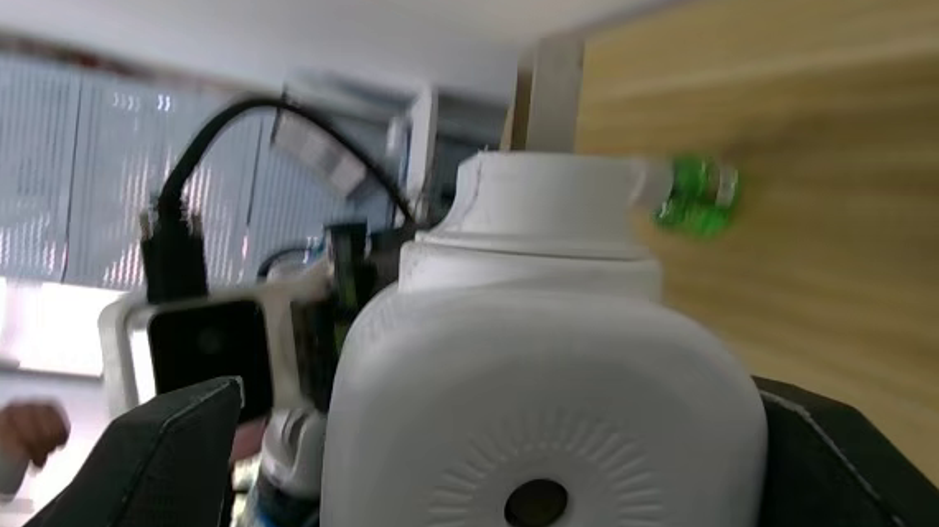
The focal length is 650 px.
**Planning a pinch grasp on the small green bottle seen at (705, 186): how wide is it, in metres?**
Maybe 0.032 metres.

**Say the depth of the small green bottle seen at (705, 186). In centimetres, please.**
About 33.4 centimetres.

